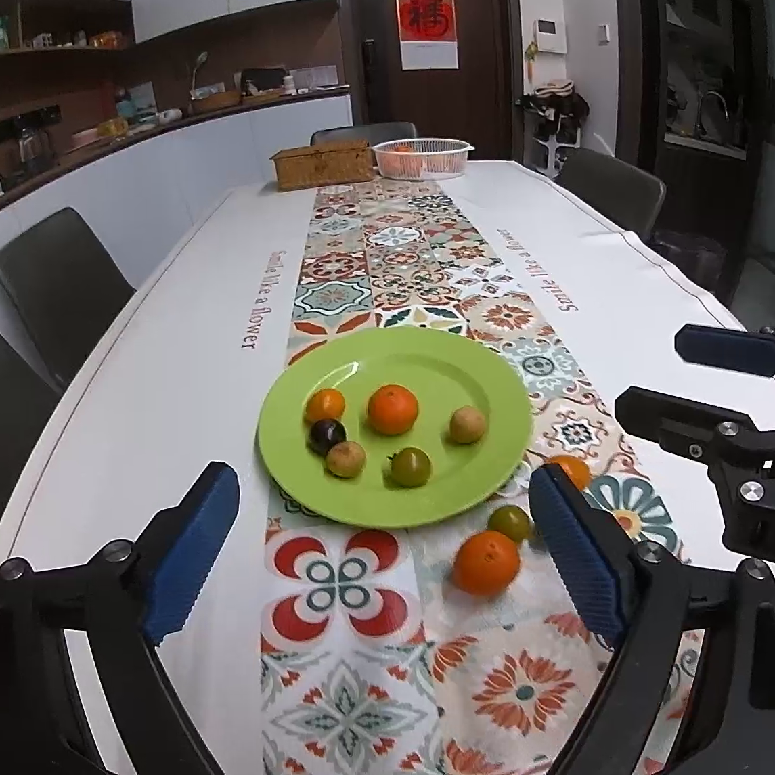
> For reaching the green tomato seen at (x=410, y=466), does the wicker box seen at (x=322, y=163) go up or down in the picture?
Down.
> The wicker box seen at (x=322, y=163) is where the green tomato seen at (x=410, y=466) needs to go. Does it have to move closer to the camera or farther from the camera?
Farther.
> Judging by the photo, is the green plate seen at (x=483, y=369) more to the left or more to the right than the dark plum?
Right.
